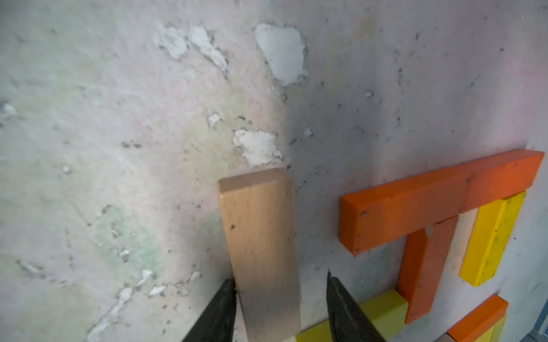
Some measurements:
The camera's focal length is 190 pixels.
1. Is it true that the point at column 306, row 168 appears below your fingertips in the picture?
No.
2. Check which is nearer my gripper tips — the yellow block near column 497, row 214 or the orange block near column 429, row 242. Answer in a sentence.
The answer is the orange block.
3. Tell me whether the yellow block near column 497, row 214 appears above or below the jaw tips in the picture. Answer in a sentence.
In the picture, the yellow block near column 497, row 214 is above the jaw tips.
